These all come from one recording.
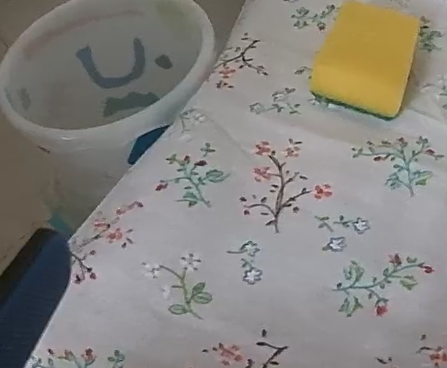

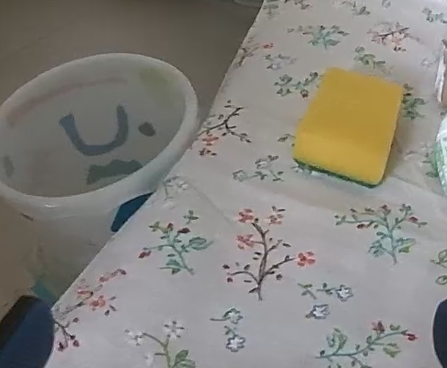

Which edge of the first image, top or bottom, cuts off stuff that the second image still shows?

top

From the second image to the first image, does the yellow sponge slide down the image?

no

